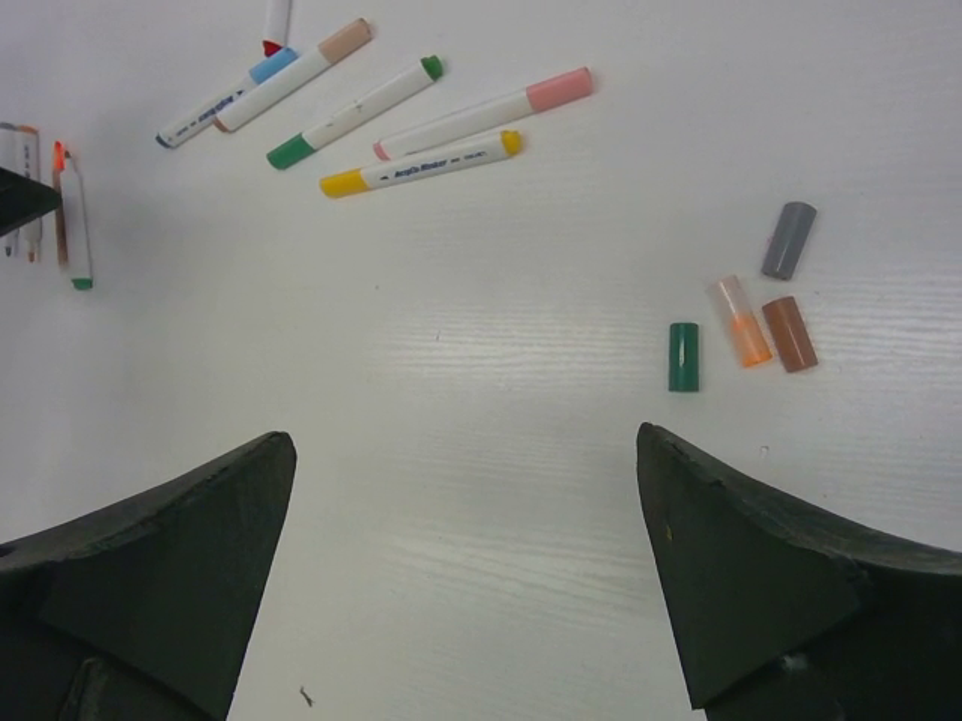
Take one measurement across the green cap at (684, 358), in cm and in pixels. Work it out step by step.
Real span ≈ 3.0 cm
Edge pixels: (684, 322), (684, 392)
Apparent span = 392 − 322 = 70 px
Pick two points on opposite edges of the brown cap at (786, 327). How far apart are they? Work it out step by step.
Real span ≈ 3.1 cm
Edge pixels: (776, 299), (803, 370)
Apparent span = √((803 − 776)² + (370 − 299)²) = 76 px
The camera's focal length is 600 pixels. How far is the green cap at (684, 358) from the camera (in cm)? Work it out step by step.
Distance from the camera = focal length × real span / apparent span = 600 × 3.0 / 70 = 25.7 cm
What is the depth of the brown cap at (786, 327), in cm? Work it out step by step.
Distance from the camera = focal length × real span / apparent span = 600 × 3.1 / 76 = 24.5 cm
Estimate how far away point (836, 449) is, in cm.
23.6
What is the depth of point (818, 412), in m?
0.239
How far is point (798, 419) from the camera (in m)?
0.242
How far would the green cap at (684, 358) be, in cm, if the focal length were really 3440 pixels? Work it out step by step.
Distance from the camera = focal length × real span / apparent span = 3440 × 3.0 / 70 = 147.4 cm
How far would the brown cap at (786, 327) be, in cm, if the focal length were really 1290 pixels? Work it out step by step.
Distance from the camera = focal length × real span / apparent span = 1290 × 3.1 / 76 = 52.6 cm
